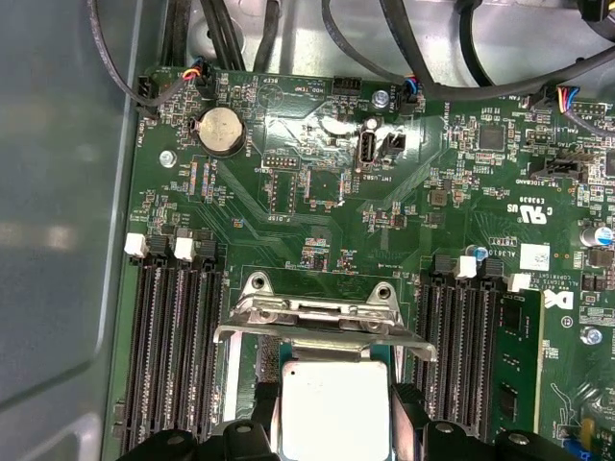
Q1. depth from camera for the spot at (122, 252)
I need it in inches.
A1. 6.7

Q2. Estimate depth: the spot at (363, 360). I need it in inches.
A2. 5.7

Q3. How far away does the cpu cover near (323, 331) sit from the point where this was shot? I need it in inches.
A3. 5.9

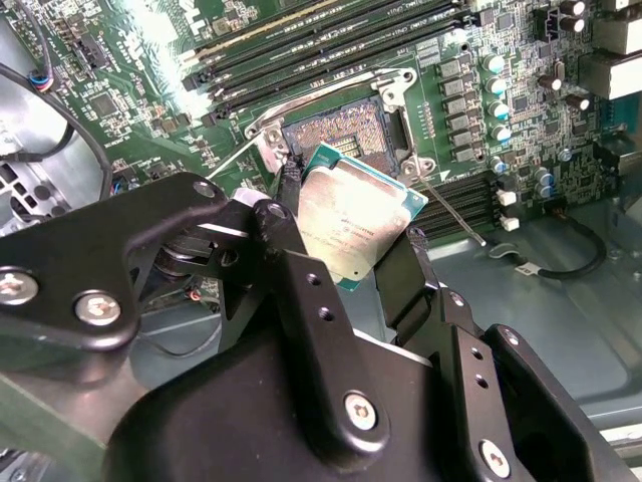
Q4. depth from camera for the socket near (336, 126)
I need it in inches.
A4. 9.1

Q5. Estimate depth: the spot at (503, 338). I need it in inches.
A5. 4.3

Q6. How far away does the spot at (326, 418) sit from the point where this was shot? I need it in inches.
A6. 2.4

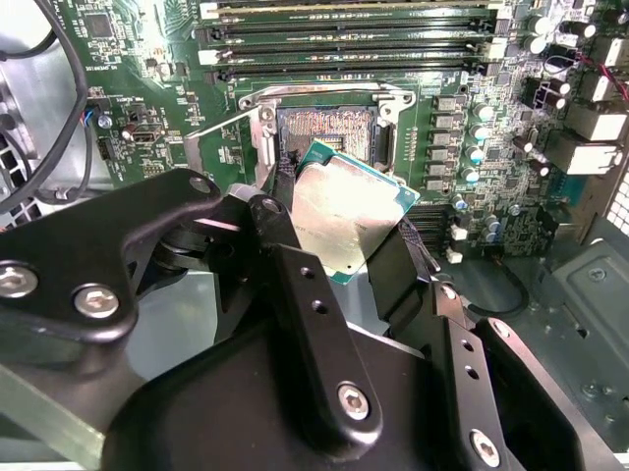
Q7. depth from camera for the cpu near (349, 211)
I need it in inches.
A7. 5.7

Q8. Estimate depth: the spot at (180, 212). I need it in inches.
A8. 3.7

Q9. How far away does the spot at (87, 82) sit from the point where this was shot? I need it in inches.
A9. 8.7

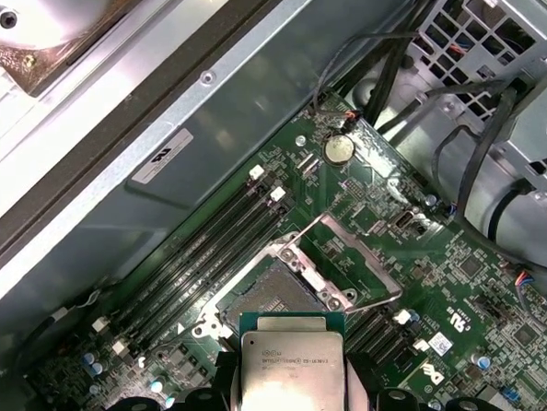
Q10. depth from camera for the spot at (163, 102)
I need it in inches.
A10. 4.5

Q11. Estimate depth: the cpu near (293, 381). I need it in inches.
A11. 5.6

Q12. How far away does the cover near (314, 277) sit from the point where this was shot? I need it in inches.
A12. 9.7

